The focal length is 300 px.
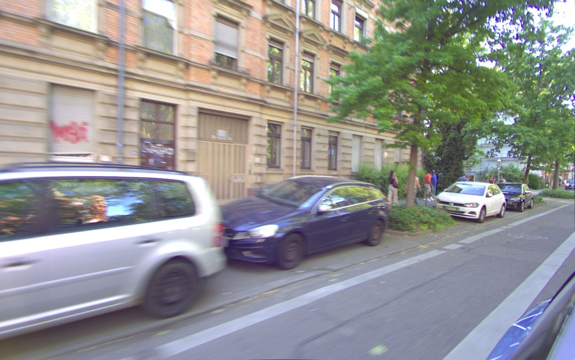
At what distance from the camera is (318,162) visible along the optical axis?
14.8 metres

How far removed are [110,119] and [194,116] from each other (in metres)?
2.63

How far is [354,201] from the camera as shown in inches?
279

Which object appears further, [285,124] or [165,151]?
[285,124]

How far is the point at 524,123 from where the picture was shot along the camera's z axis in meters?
19.3

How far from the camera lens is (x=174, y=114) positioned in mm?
10406

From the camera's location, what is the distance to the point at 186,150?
1047 cm

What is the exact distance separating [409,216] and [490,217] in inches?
235

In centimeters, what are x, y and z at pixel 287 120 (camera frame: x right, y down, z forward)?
(19, -245, 1347)

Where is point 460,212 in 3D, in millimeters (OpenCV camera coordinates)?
(6698, 1323, 11285)

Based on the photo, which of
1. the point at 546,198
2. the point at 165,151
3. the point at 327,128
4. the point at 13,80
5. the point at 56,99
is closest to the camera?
the point at 13,80

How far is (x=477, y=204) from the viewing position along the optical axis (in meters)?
10.9

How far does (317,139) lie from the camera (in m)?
14.8

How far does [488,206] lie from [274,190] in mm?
9320

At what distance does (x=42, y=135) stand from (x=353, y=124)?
1362 cm

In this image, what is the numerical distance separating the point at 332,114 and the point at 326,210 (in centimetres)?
397

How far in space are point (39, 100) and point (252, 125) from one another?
6778 millimetres

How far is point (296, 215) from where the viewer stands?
5.15m

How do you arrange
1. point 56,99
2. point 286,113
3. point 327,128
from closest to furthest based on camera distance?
point 56,99, point 286,113, point 327,128

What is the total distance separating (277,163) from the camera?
13.9 m

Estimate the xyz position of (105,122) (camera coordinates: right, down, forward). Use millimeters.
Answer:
(-5284, -1545, 8799)

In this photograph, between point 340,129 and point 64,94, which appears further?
point 340,129

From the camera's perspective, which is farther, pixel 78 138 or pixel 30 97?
pixel 78 138
